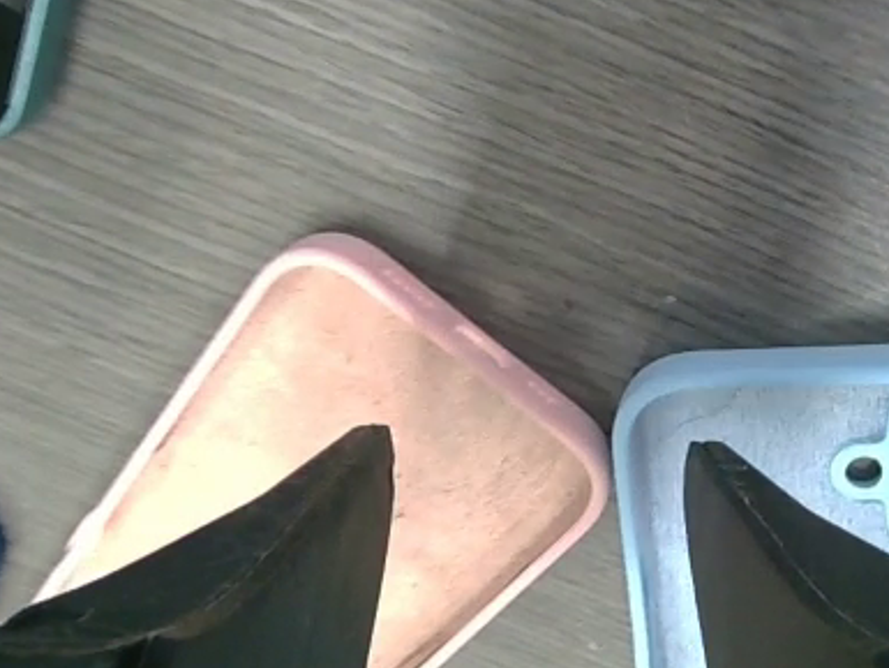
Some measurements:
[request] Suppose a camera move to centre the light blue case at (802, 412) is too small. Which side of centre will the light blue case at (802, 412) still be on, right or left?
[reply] Right
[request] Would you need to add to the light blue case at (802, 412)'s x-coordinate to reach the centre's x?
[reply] No
